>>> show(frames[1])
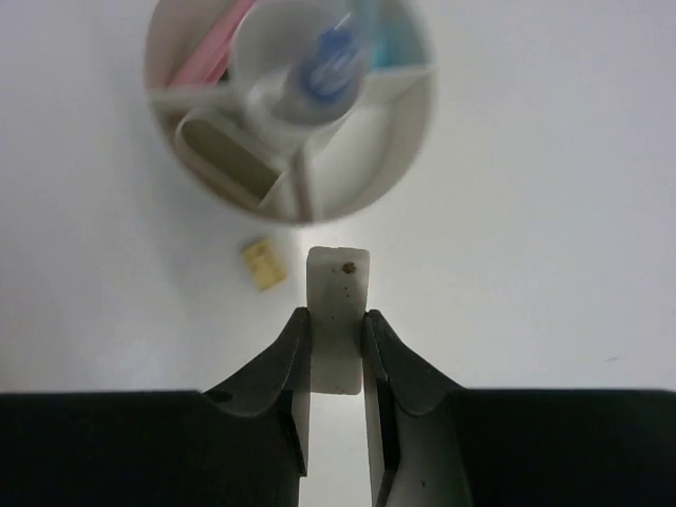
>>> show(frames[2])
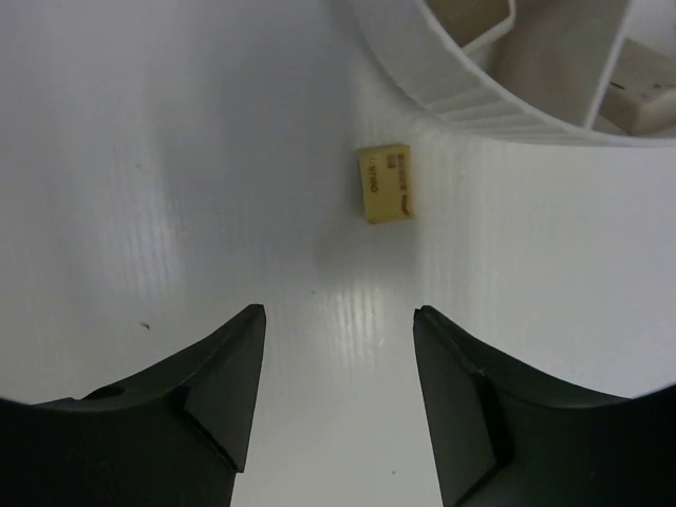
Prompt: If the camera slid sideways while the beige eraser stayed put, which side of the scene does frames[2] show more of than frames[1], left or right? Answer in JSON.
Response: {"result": "left"}

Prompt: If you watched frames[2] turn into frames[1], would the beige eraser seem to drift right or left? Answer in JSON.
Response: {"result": "left"}

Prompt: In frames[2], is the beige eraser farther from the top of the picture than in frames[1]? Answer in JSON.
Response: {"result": "no"}

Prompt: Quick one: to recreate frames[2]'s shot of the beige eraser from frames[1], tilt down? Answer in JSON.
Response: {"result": "yes"}

